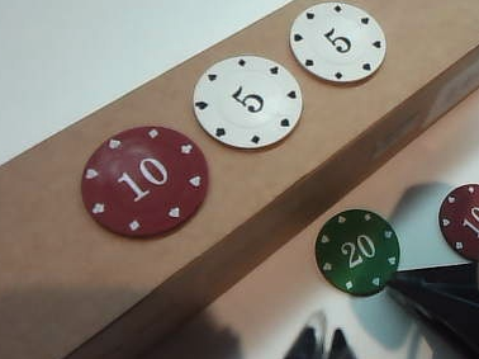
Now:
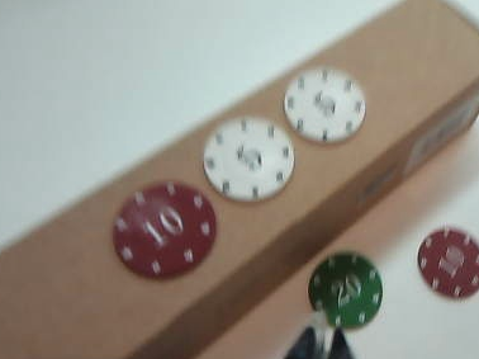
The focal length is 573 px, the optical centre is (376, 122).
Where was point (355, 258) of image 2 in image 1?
[369, 216]
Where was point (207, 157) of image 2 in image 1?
[197, 99]
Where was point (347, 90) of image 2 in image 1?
[365, 27]
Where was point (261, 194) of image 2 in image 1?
[263, 143]
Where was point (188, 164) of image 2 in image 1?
[175, 106]
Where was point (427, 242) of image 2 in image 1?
[450, 199]
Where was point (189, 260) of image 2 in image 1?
[175, 218]
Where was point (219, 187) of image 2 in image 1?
[213, 133]
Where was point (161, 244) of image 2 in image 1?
[141, 199]
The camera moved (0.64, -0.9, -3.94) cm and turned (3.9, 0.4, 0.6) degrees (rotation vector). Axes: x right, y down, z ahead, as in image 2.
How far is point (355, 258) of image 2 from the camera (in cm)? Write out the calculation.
In image 1: (369, 216)
Lens distortion: small
With the camera's turn undone = (369, 216) rotated by (-3.9, -0.4, -0.6) degrees = (366, 257)
Disparity in x = 366 - 355 = 11 px
Pixels from centre = 366 - 376 = -10 px
Depth = (focal length * move right - pixels from centre * move ahead) / disparity = (573 * 0.64 - (-10) * (-3.94)) / 11 = (366.72 - 39.4) / 11 = 327.32 / 11 = 29.8 cm
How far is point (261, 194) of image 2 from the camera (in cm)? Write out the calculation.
In image 1: (263, 143)
Lens distortion: small
With the camera's turn undone = (263, 143) rotated by (-3.9, -0.4, -0.6) degrees = (259, 183)
Disparity in y = 183 - 194 = -11 px
Pixels from centre = 183 - 122 = 61 px
Depth = (focal length * move down - pixels from centre * move ahead) / disparity = (573 * (-0.9) - 61 * (-3.94)) / (-11) = (-515.7 - (-240.34)) / (-11) = -275.36 / (-11) = 25.0 cm
